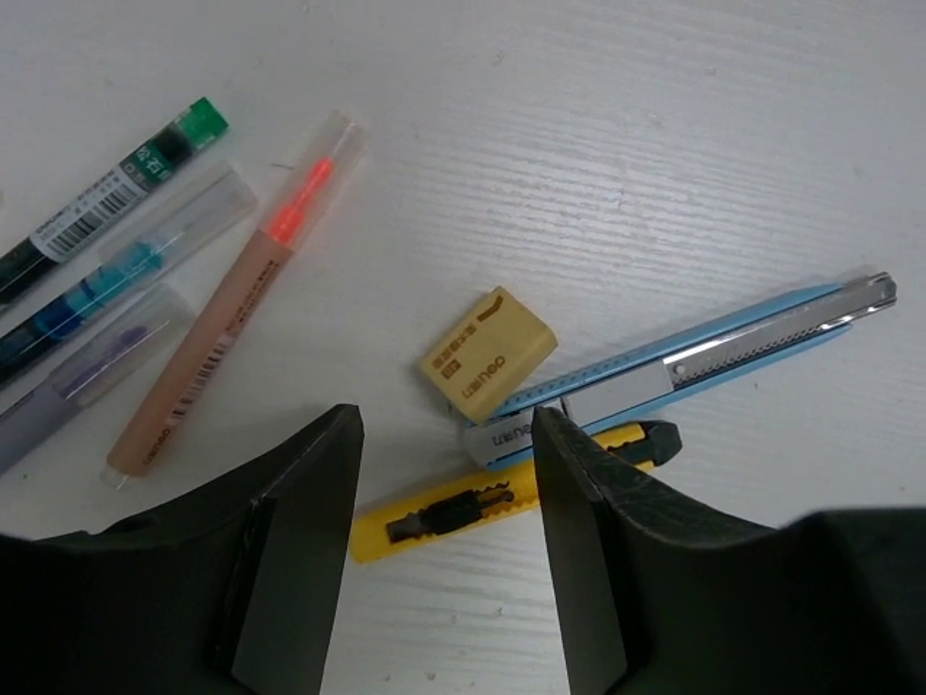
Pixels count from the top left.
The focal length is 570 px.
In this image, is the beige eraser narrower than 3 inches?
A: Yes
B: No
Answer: A: Yes
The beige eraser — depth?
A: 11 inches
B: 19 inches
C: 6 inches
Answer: C: 6 inches
